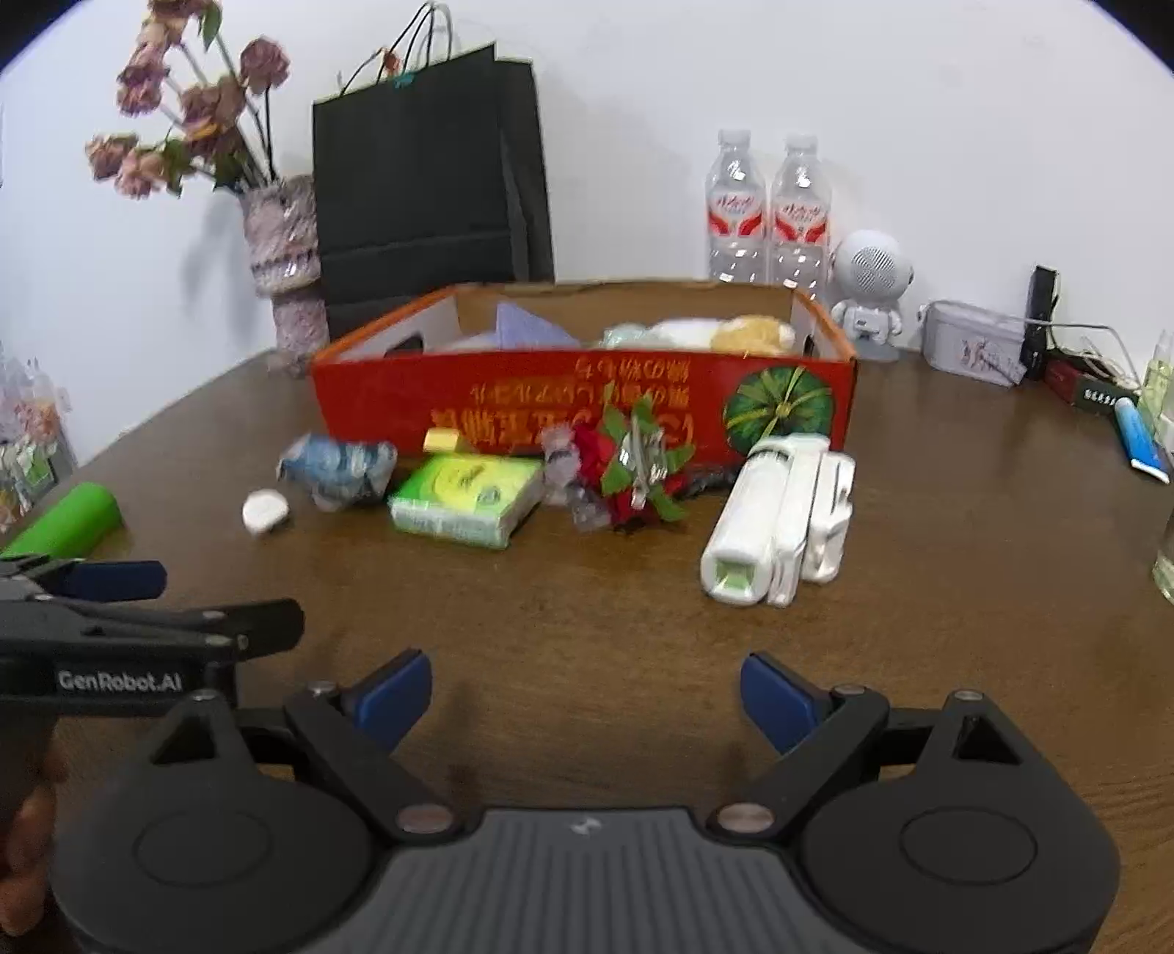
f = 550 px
distant one of the tin at [971, 340], the yellow block at [442, 439]: the tin
which farther the black paper bag at [426, 176] or the small white lid at [264, 509]: the black paper bag
the flower vase at [282, 249] camera distance: 51.2 cm
camera depth of the red cardboard box at [513, 396]: 28.9 cm
dist the black paper bag at [426, 176] to the red cardboard box at [513, 396]: 34.2 cm
the green tissue pack at [469, 496] depth: 25.0 cm
